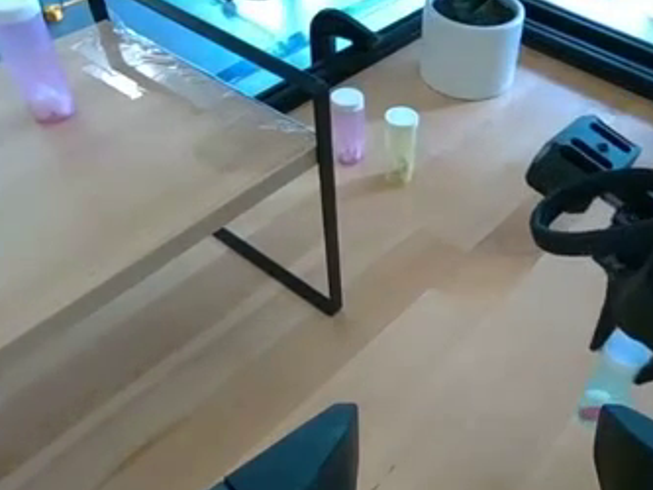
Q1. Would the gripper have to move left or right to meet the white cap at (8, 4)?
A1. left

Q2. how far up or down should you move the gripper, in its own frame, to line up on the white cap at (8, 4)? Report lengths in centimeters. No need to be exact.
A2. 10 up

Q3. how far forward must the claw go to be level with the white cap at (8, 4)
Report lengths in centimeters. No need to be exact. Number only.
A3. 24

